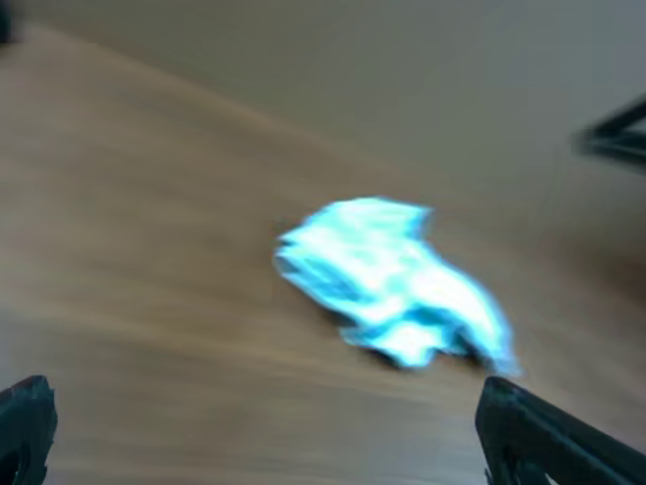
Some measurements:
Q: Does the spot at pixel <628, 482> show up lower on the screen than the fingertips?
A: Yes.
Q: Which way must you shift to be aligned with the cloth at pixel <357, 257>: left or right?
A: Right.
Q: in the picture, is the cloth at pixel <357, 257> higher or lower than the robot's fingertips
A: Higher.
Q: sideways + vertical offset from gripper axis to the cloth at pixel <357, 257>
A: 6.7 cm to the right / 8.7 cm down.
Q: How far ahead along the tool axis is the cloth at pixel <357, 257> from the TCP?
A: 22.9 cm.
